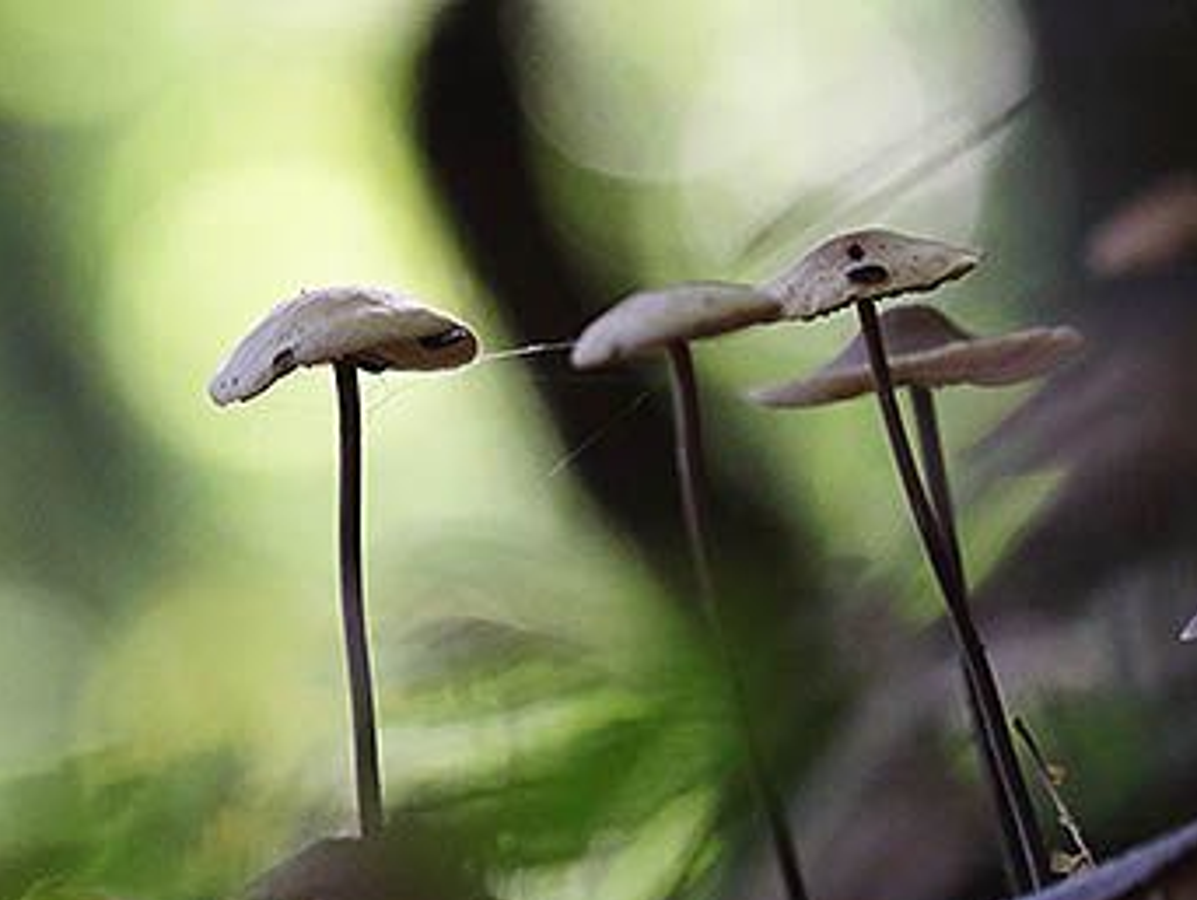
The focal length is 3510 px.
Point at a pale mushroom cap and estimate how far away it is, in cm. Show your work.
Location: (929, 358)
Endpoints: (750, 393), (1083, 337)
Span in pixels = √((1083 − 750)² + (393 − 337)²) = 338 px
Real span ≈ 2.6 cm
Distance = focal length × real span / span in pixels = 3510 × 2.6 / 338 = 27.0 cm
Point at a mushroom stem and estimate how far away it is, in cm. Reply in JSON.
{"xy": [768, 782], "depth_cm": 26.9}
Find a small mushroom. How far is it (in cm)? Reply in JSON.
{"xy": [691, 467], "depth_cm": 25.4}
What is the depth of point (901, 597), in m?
0.29
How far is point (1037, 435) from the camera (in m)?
0.29
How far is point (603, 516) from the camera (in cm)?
31.0
